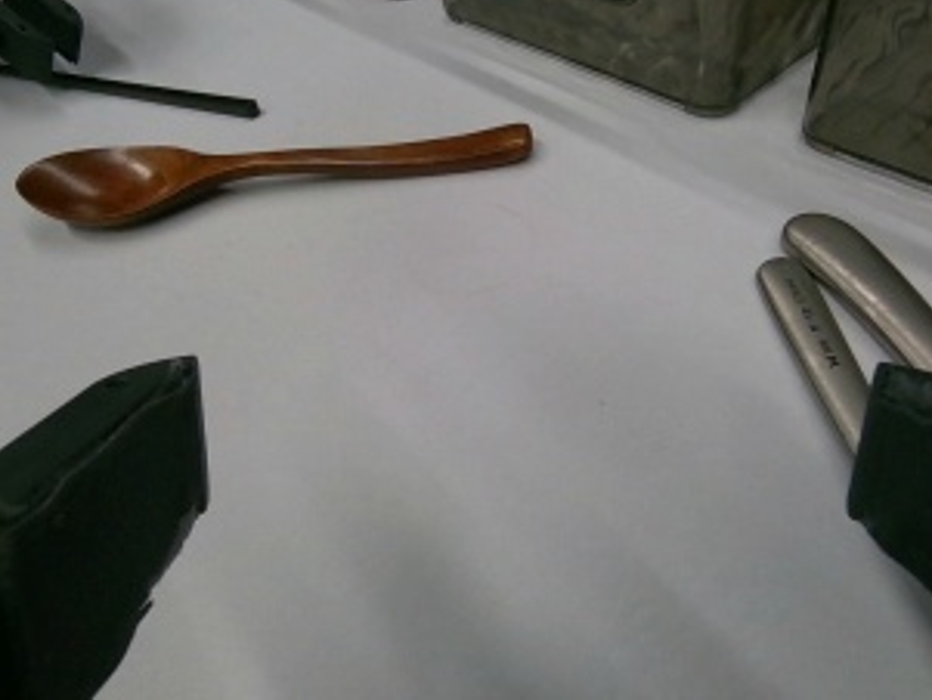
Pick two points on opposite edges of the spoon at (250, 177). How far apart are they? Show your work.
True size ≈ 17.3 cm
Edge pixels: (20, 192), (511, 161)
Size in pixels = √((511 − 20)² + (192 − 161)²) = 492 px
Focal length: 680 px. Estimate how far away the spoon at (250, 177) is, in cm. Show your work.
Depth = focal length × true size ÷ size in pixels = 680 × 17.3 ÷ 492 = 23.9 cm
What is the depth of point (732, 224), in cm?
19.0
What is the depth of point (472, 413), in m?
0.164
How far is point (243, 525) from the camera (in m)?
0.155
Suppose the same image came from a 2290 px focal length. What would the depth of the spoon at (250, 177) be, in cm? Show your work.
Depth = focal length × true size ÷ size in pixels = 2290 × 17.3 ÷ 492 = 80.5 cm
